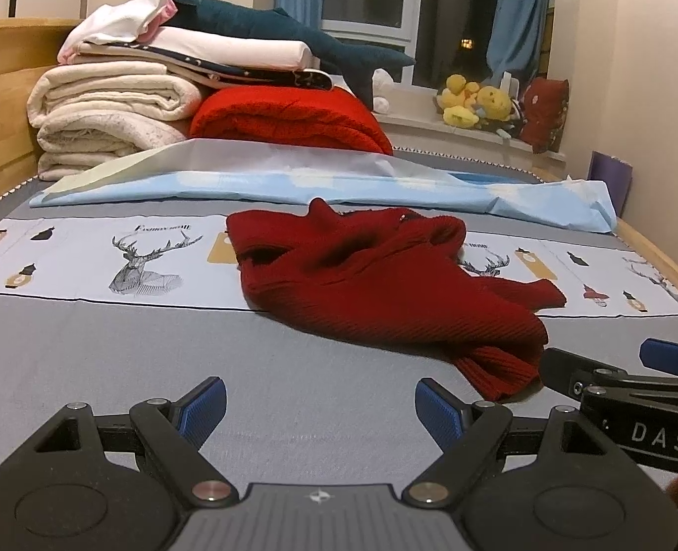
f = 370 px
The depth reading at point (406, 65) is 101 cm.
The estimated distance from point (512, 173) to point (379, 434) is 144 cm.
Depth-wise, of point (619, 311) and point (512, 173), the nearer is point (619, 311).
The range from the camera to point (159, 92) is 90 cm.
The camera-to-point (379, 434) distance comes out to 34 cm.
